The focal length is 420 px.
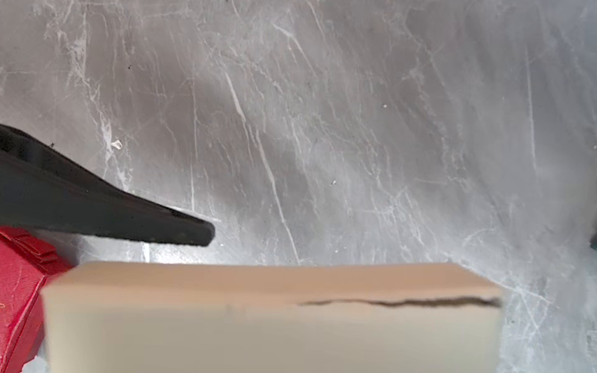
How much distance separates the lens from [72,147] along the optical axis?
299mm

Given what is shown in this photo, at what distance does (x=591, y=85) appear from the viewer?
0.249 meters

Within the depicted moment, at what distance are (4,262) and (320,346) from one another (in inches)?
10.93

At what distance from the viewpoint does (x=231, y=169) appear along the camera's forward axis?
280mm

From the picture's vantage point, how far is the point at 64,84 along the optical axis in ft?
0.986

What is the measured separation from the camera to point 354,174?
0.267 meters

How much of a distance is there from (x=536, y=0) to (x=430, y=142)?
0.090 metres

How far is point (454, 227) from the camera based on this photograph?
10.14 inches

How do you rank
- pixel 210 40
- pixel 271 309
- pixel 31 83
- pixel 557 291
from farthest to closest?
pixel 31 83 > pixel 210 40 > pixel 557 291 > pixel 271 309

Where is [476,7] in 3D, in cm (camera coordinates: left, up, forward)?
(-10.1, 9.4, 25.9)

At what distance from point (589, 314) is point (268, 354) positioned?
24.4cm

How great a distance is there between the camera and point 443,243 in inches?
10.17

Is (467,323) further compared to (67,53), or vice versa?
(67,53)

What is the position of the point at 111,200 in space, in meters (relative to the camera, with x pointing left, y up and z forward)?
(0.045, -0.003, 0.098)

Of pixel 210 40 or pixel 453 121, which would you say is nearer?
pixel 453 121

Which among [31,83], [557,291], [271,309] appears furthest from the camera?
[31,83]

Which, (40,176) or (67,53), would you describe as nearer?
(40,176)

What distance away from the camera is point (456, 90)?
259mm

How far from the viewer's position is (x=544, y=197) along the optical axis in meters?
0.251

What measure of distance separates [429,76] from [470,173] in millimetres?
59

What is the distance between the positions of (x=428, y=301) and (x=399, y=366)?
0.041 ft

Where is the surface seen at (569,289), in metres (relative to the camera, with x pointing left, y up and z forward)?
(-0.154, -0.056, 0.247)

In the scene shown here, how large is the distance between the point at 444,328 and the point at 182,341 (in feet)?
0.157
